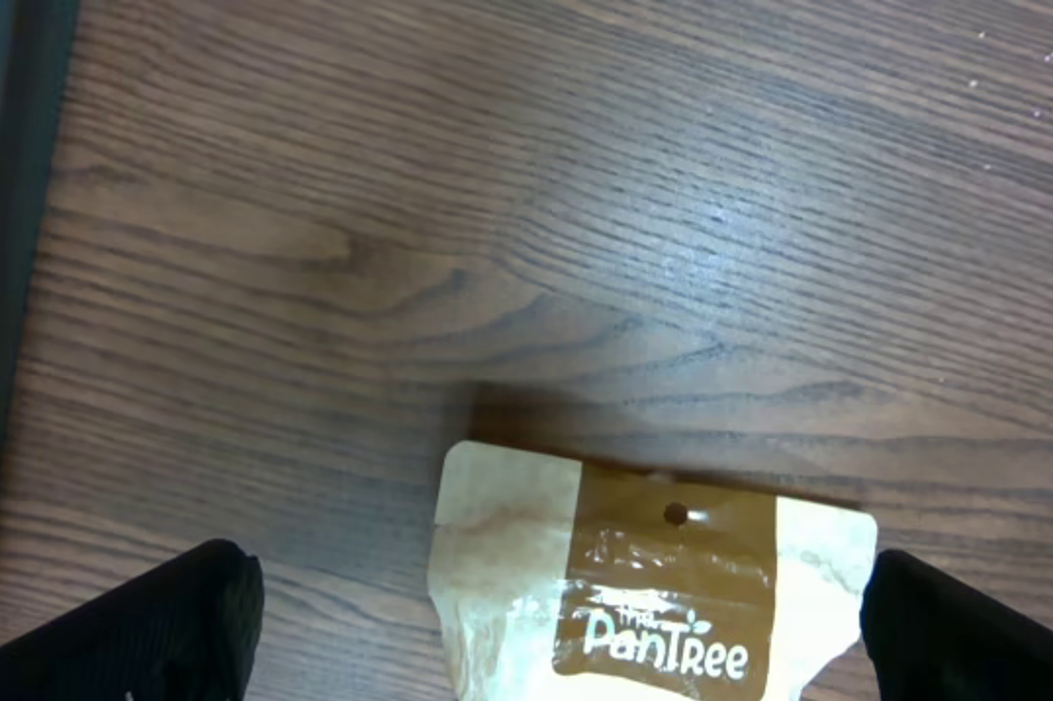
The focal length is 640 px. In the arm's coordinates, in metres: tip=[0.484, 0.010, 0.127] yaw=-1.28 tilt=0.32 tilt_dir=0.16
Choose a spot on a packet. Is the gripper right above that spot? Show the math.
Packet: at (633, 588)
Spot straight below the gripper: (537, 397)
Error right in the picture: about 0.029 m
Error up in the picture: about -0.052 m
Picture right, in the arm's axes = (cos(yaw), sin(yaw)) = (cos(-1.28), sin(-1.28)) = (0.287, -0.958)
Picture up, in the arm's axes = (-sin(yaw), cos(yaw)) = (0.958, 0.287)
Move = error right * picture right + error up * picture up = 0.029 * (0.287, -0.958) + (-0.052) * (0.958, 0.287) = (-0.041, -0.043) m
New position = tip + move = (0.484, 0.010) + (-0.041, -0.043) = (0.443, -0.033) m
Distance to move = sqrt((-0.041)^2 + (-0.043)^2) = 0.059 m
Lined up (within 0.02 m)? 0.059 >= 0.02, so no
